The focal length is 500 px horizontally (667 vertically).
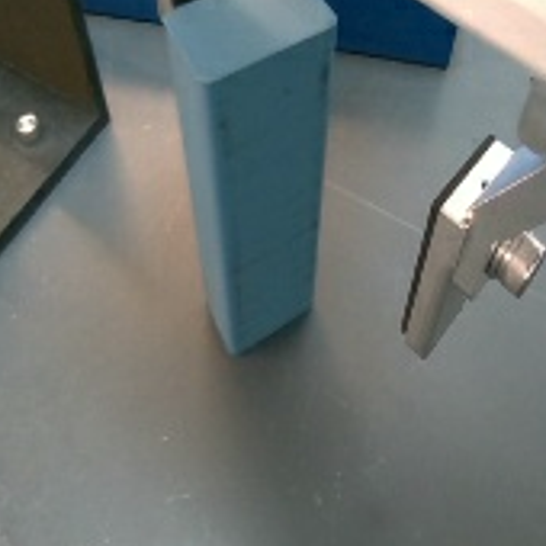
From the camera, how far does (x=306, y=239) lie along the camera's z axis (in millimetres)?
180

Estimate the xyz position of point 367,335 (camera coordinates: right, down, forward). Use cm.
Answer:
(3.9, 1.9, 20.5)

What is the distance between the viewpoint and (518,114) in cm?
26.5

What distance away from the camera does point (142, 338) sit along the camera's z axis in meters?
0.205

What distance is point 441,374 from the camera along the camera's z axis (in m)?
0.197

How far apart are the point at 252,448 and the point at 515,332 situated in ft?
0.375

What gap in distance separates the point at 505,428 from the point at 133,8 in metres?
0.260

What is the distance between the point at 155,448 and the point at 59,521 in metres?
0.037

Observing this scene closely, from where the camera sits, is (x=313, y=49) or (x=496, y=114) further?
(x=496, y=114)

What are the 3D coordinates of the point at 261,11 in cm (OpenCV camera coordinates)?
(-0.3, -5.2, 13.4)

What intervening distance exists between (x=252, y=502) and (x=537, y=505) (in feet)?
0.333

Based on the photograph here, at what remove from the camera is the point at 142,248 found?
0.226 metres

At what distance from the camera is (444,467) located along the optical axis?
18.0cm

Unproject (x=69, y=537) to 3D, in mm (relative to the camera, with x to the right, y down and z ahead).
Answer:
(-70, 68, 170)

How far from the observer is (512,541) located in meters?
0.168

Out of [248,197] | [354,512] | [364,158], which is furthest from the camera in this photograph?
[364,158]

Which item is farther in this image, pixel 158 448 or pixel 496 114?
pixel 496 114

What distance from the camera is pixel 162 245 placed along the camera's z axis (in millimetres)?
227

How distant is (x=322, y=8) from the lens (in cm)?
13.4

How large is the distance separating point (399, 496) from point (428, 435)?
0.071 ft

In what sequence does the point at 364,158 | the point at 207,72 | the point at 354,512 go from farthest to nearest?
the point at 364,158 > the point at 354,512 > the point at 207,72

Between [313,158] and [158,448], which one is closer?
[313,158]
